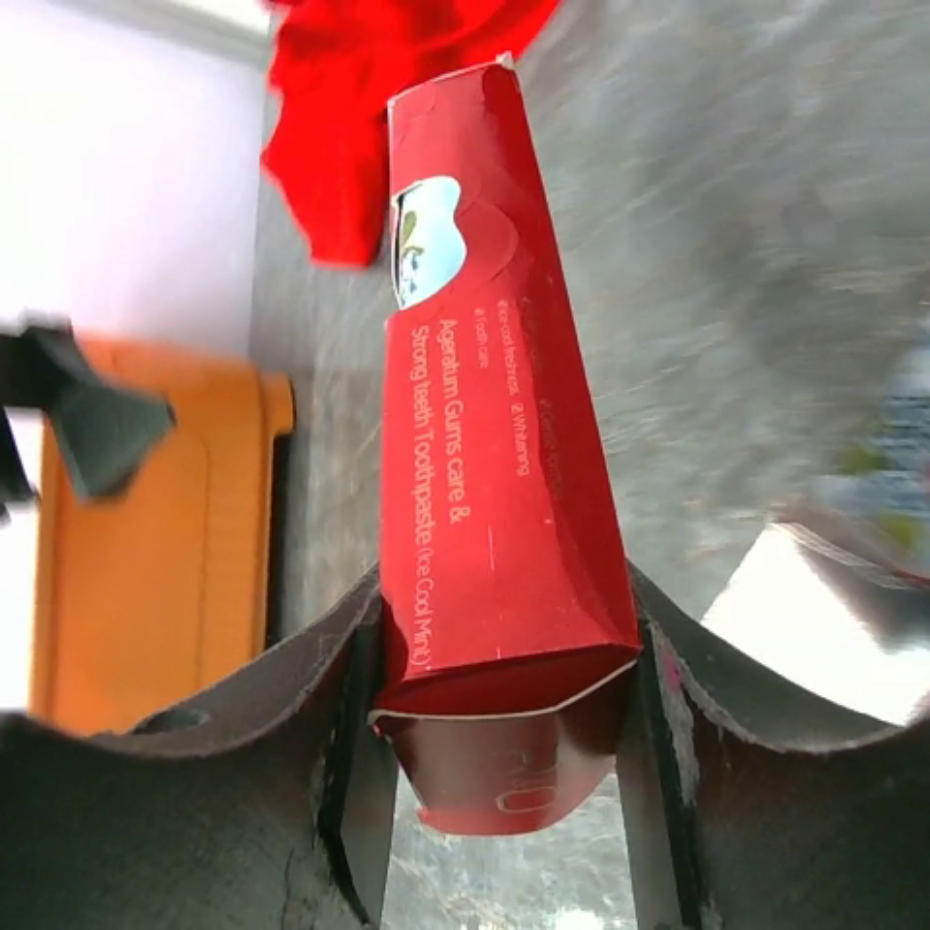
width (the red box at 512,640): 1.5 in.
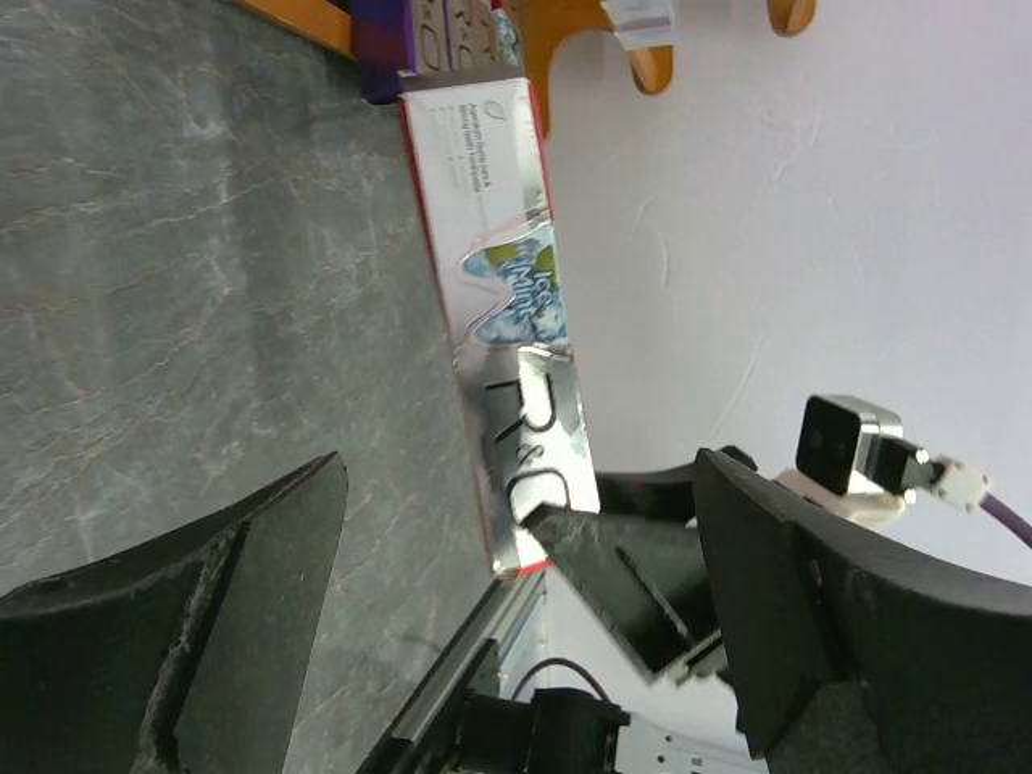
width (the box at 471,121): 1.8 in.
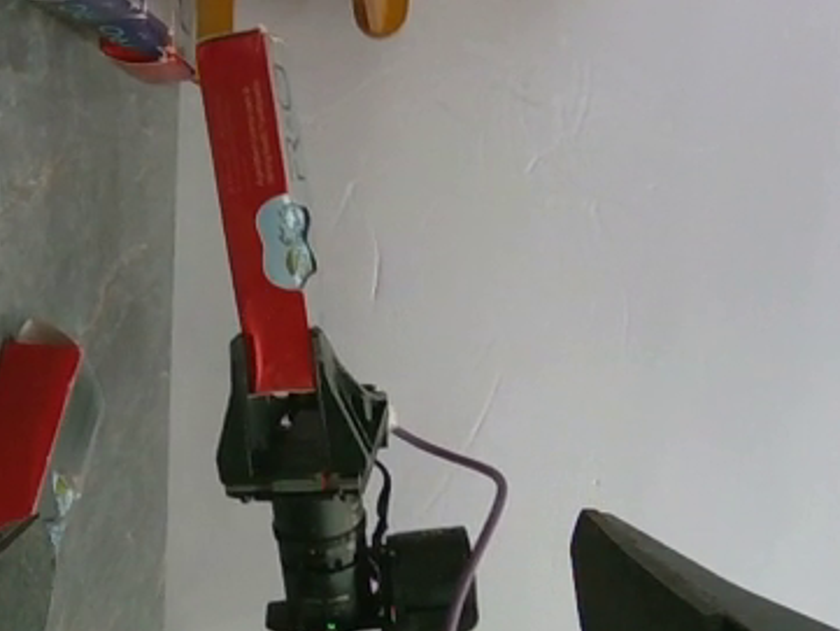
width (the red toothpaste box at 243,75): 1.8 in.
